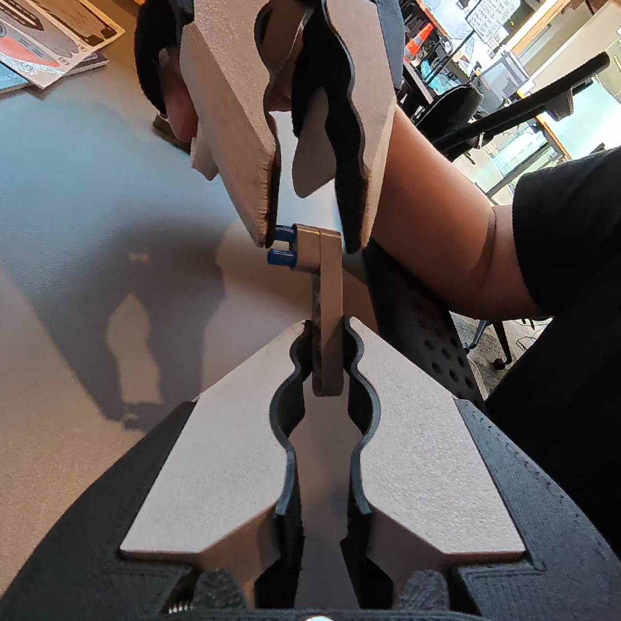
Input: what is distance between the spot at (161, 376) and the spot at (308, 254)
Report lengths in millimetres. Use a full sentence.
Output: The real-world distance between the spot at (161, 376) and the spot at (308, 254) is approximately 93 mm.
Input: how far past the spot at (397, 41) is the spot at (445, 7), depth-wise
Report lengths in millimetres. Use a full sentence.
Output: The spot at (445, 7) is more remote from the camera than the spot at (397, 41) by 3685 mm.
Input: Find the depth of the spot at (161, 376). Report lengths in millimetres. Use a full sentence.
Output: From where the picture was taken, the spot at (161, 376) is about 180 mm away.
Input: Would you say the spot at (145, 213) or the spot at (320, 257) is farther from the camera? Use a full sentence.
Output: Between the spot at (320, 257) and the spot at (145, 213), the one that lies farther from the camera is the spot at (145, 213).
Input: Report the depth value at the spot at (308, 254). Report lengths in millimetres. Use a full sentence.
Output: Measured from the camera, the spot at (308, 254) is 133 mm away.
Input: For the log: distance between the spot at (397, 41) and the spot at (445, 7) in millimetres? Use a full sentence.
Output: The spot at (397, 41) and the spot at (445, 7) sit about 4588 mm from each other.
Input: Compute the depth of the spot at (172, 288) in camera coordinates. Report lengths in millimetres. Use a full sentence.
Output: Seen from the camera, the spot at (172, 288) lies at a depth of 215 mm.
